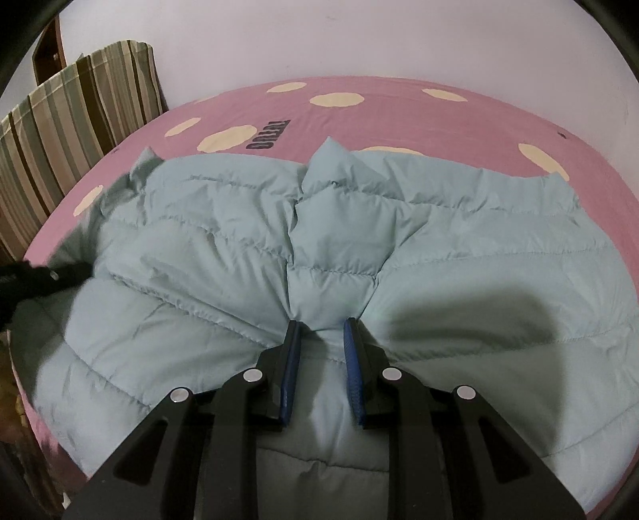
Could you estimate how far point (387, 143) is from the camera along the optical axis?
0.26m

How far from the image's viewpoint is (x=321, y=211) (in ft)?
0.48

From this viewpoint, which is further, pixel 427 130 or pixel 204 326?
pixel 427 130

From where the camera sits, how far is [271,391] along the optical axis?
0.240 ft

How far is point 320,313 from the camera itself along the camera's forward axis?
0.411ft

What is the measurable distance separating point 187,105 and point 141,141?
0.25 metres

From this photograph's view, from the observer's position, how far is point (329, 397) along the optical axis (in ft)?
0.32

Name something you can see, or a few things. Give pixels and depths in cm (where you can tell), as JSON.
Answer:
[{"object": "white wall", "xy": [359, 36]}, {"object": "pink bed sheet", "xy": [399, 112], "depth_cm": 32.5}, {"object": "pale blue quilted puffer jacket", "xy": [419, 248]}]

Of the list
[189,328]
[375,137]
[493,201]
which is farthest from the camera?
[375,137]

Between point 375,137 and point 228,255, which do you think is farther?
point 375,137

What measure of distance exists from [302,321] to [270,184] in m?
0.10

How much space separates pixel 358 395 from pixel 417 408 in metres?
0.02

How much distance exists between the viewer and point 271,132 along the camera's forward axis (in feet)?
1.03

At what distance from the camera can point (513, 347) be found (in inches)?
3.94

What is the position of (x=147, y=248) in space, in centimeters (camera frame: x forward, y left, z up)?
(14.9, 13.2, 1.4)

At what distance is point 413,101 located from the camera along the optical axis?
36.0cm

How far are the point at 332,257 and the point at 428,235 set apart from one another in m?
0.06

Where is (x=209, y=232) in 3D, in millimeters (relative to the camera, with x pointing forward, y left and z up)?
(149, 75, 23)
